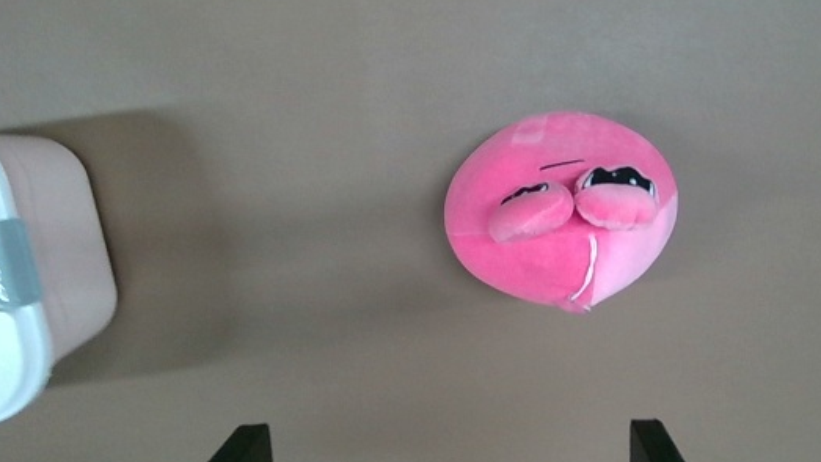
Q: How far from the tips of my gripper is the toy near [559, 209]? Answer in metres.
A: The straight-line distance between the gripper tips and the toy near [559, 209] is 0.249 meters.
Q: How much space is there between your fingertips and the lid? Answer in metres.
A: The Euclidean distance from the gripper fingertips to the lid is 0.447 meters.
